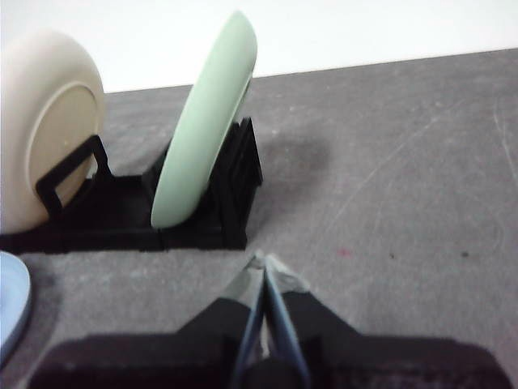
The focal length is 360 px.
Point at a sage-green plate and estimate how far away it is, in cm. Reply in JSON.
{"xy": [206, 125], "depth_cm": 23.6}
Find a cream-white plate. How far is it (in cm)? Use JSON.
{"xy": [48, 113], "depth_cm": 30.5}
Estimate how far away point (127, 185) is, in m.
0.429
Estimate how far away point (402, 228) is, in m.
0.313
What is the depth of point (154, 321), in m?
0.273
